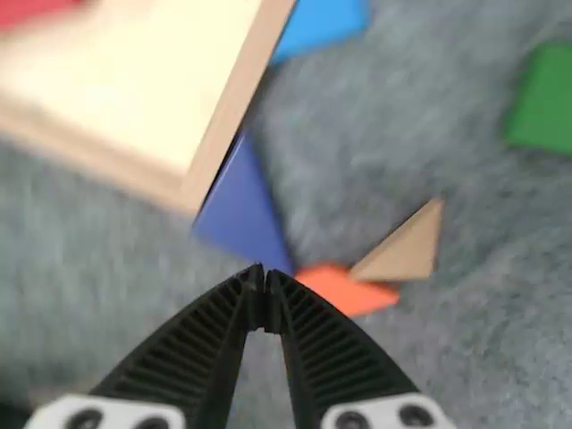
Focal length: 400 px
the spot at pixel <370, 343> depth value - 3.6 in
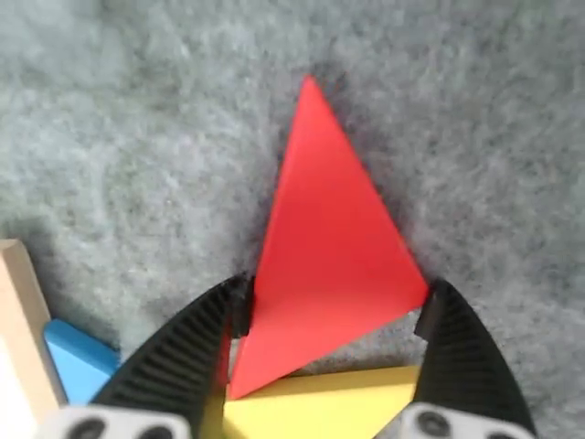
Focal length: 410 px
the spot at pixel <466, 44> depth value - 3.7 in
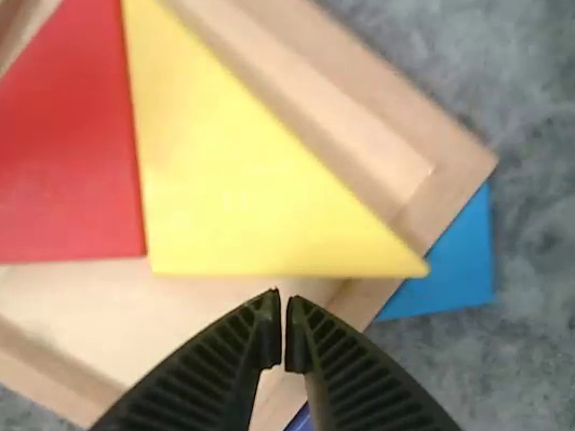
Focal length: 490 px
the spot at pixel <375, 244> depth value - 4.7 in
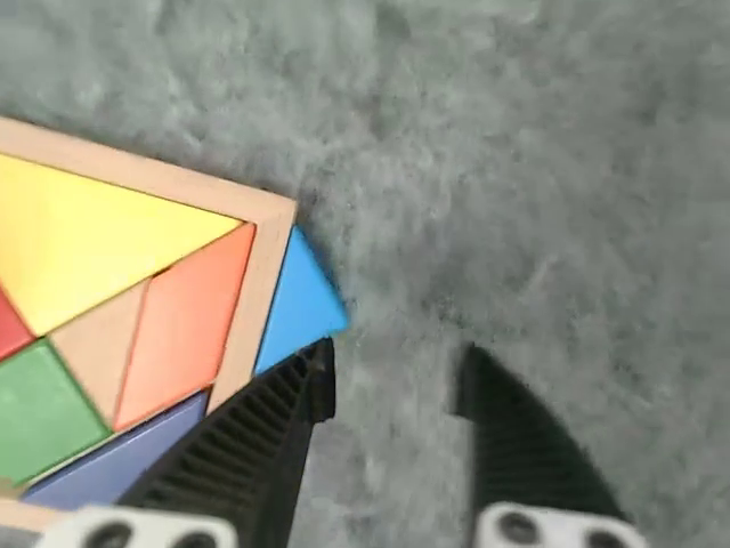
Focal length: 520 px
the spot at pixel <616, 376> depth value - 6.8 in
